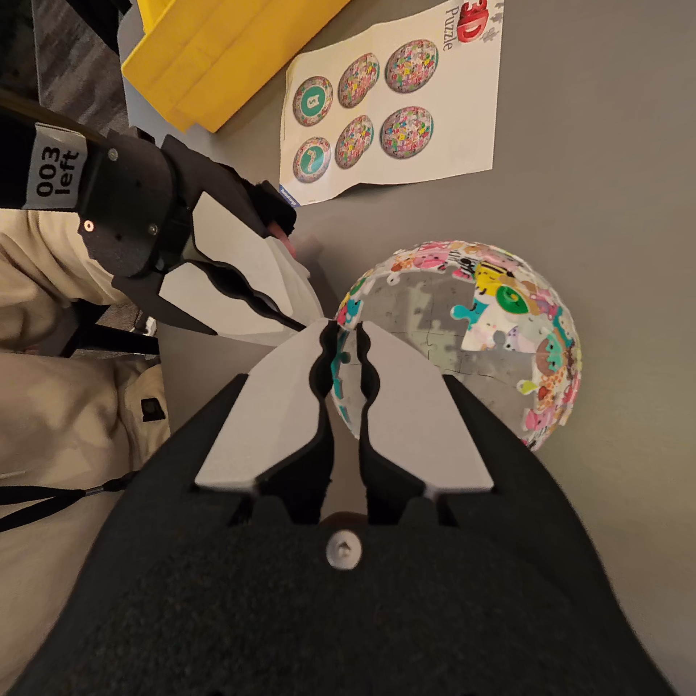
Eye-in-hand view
Input: What distance separates the white label at (x=54, y=171) from the camera, in centimeters? Just the number.
Output: 13.8
Input: Estimate depth: the instruction sheet at (x=395, y=102). In centimeters, please. Just the number.
Output: 25.8
Input: How far is the spot at pixel (x=233, y=202) from where the picture was taken, in centimeters? Just the number.
Output: 14.4
